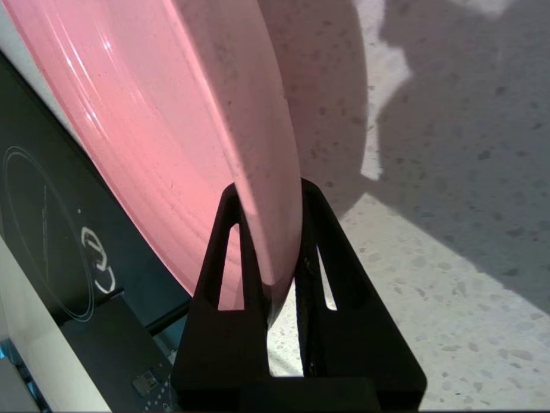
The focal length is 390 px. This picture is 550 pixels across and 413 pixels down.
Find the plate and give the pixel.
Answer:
[165,128]

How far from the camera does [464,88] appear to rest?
0.11 metres

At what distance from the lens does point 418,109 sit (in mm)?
121

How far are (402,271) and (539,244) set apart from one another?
0.04 m

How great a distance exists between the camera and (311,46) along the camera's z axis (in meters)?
0.14

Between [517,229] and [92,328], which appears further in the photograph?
[92,328]

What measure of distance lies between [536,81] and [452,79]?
0.063ft

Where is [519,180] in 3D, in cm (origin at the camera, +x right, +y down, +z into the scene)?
(6.7, -0.7, 11.4)

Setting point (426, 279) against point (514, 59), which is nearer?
point (514, 59)

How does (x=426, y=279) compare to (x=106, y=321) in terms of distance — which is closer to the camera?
(x=426, y=279)

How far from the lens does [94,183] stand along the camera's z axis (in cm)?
26.2

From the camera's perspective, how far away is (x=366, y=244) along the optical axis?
154 millimetres

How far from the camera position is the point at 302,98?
14.6 centimetres

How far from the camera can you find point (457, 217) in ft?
0.42

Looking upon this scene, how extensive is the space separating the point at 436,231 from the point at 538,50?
59 millimetres

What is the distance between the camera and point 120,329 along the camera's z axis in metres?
0.33

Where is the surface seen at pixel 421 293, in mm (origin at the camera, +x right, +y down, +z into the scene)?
(53, 32, 148)

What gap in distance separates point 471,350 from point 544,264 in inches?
1.76
